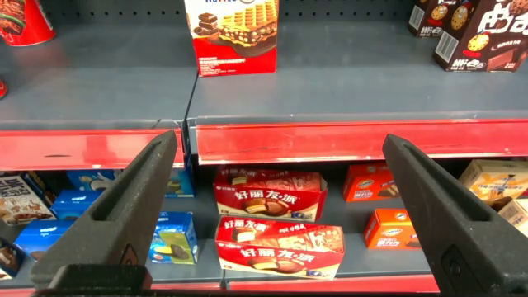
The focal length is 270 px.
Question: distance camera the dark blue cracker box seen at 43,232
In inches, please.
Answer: 17.8 in

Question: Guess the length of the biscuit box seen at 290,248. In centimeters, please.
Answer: 22.0 cm

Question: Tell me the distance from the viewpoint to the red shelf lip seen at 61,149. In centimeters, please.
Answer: 25.3 cm

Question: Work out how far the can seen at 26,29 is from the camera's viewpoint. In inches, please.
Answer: 14.9 in

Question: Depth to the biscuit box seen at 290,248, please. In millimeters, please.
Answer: 462 mm

